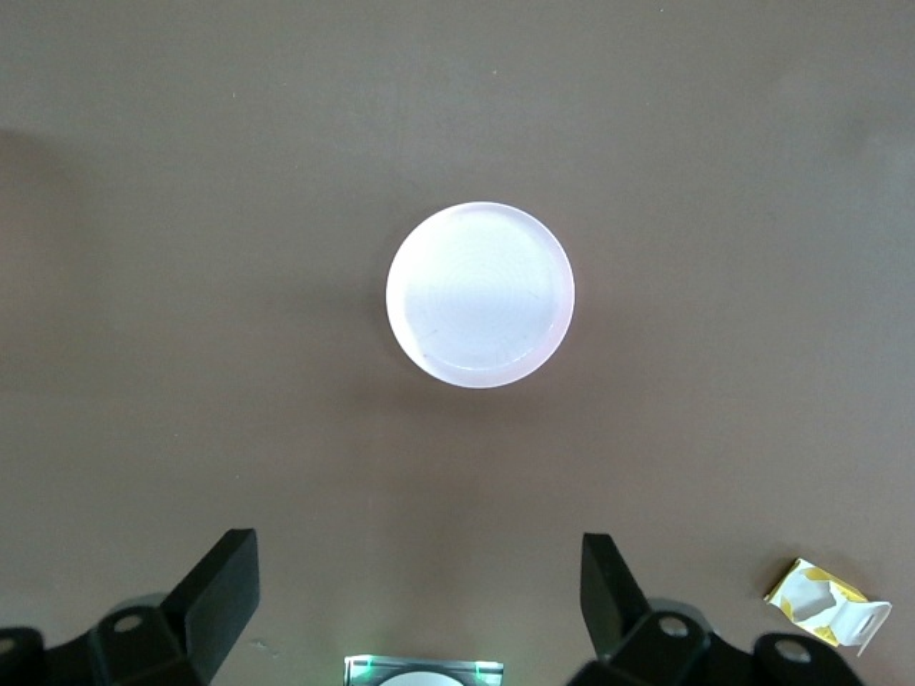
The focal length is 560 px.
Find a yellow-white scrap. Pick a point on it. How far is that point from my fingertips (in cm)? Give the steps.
Where the fingertips would meet: pixel (424, 546), depth ≈ 16.4 cm
Yellow-white scrap: pixel (829, 603), depth ≈ 64.0 cm
Forward = object depth − fingertip depth = 64.0 − 16.4 = 47.6 cm
Right of the fingertips ≈ 44.2 cm
Down from the fingertips ≈ 24.3 cm
Distance = √(forward² + right² + down²) = √(47.6² + 44.2² + 24.3²) = 69.4 cm
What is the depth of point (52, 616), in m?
0.641
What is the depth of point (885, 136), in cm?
53.0
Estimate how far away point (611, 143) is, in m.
0.526
